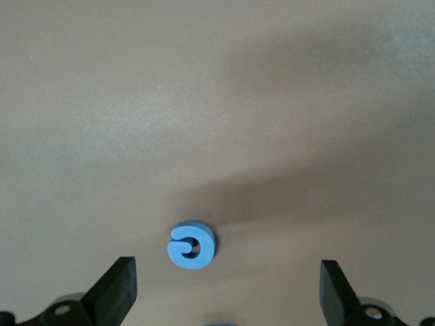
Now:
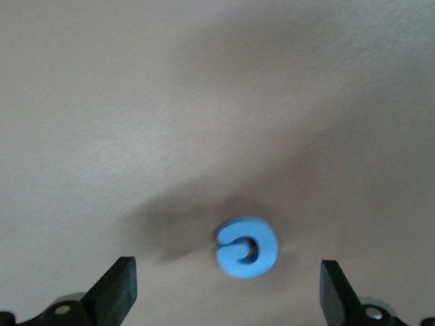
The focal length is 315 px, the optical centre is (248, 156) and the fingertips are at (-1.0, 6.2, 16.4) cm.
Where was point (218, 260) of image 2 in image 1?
[168, 251]
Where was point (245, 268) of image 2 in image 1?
[187, 260]
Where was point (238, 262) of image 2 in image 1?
[183, 255]
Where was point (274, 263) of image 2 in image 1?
[209, 263]
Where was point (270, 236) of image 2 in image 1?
[210, 242]
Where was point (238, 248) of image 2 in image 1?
[185, 245]
